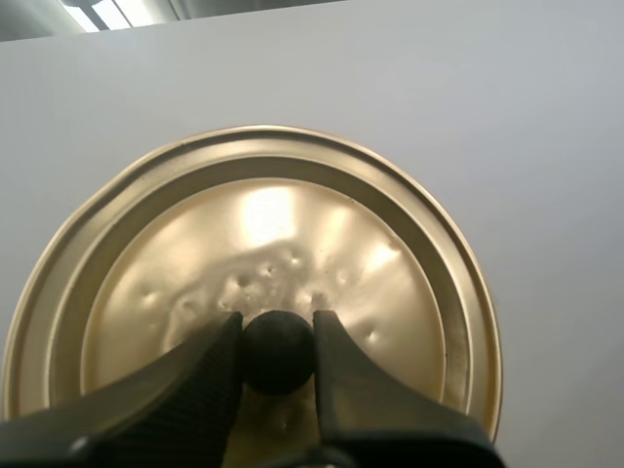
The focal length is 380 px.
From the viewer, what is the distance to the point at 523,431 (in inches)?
16.62

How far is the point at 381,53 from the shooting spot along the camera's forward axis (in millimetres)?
418

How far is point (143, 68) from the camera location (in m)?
0.40

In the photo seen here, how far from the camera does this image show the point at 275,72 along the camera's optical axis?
409mm

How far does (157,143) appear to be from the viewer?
397 millimetres

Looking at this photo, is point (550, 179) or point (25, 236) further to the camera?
point (550, 179)

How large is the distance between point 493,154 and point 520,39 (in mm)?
139

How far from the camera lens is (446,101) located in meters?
0.42

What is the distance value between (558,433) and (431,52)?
0.45 m

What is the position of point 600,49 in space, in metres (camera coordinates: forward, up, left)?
(0.434, 0.212, -0.324)

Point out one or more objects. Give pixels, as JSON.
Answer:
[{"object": "lid", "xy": [292, 244]}]

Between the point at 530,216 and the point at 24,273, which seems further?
the point at 530,216

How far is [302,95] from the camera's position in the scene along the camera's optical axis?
1.343ft

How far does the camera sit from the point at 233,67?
407 millimetres

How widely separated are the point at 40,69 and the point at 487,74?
485mm

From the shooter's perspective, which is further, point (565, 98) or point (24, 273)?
point (565, 98)

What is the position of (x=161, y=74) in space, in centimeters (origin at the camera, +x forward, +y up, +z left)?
(40.3, 17.0, 16.9)

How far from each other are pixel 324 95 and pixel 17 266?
363mm
